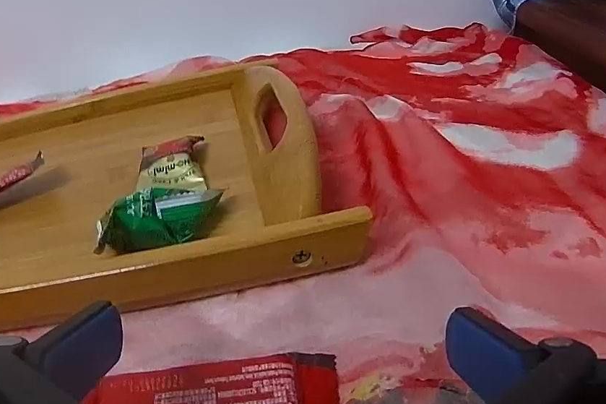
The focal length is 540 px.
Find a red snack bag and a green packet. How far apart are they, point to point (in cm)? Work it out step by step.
Red snack bag: at (229, 400), depth ≈ 16.3 cm
Green packet: at (153, 217), depth ≈ 24.0 cm
Offset across the image ≈ 6.8 cm
Depth offset = 24.0 - 16.3 = 7.7 cm
Distance = sqrt(offset across the image^2 + depth offset^2) = sqrt(6.8^2 + 7.7^2) = 10.3 cm
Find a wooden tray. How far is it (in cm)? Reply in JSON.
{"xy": [40, 251], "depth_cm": 26.6}
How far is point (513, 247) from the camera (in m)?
0.23
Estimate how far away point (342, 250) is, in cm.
22.7
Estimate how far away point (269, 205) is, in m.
0.26
